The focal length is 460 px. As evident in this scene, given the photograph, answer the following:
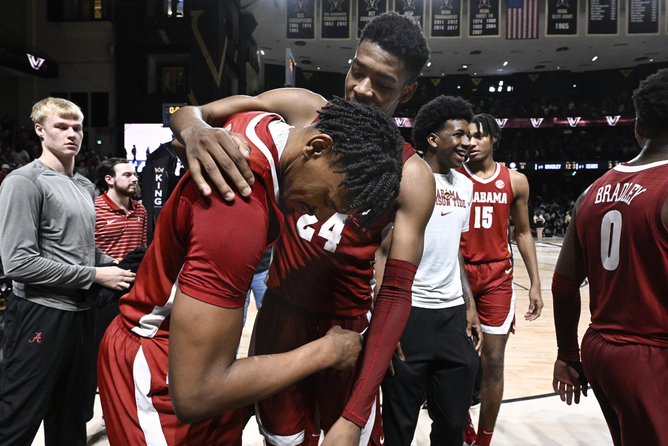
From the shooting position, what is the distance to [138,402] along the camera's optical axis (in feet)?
3.72

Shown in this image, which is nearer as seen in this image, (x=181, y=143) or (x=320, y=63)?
(x=181, y=143)

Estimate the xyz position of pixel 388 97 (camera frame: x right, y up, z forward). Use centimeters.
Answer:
(20, 46, 166)

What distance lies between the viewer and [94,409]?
10.8ft

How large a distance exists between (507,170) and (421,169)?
224 centimetres

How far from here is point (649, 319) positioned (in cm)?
164

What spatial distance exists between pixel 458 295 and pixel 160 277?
5.67ft

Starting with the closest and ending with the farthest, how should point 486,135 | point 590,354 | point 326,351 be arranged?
point 326,351 < point 590,354 < point 486,135

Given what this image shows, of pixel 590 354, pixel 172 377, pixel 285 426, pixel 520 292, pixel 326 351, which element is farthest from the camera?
pixel 520 292

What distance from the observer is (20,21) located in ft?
50.2

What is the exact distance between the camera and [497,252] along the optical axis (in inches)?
125

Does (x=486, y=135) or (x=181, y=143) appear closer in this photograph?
(x=181, y=143)

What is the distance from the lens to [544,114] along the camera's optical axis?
2242 centimetres

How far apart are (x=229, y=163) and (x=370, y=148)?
0.34 m

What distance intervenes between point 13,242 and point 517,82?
25235 mm

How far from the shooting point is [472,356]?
2.31m

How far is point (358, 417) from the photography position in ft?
3.86

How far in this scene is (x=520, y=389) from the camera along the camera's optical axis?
3.77 m

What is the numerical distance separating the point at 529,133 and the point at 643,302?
2482 cm

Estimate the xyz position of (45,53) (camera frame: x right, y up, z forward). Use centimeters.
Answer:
(-1007, 592, 1598)

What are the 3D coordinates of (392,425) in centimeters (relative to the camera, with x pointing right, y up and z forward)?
(29, -101, 229)

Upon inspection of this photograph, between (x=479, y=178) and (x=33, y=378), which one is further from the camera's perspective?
(x=479, y=178)

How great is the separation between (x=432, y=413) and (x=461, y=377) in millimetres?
245
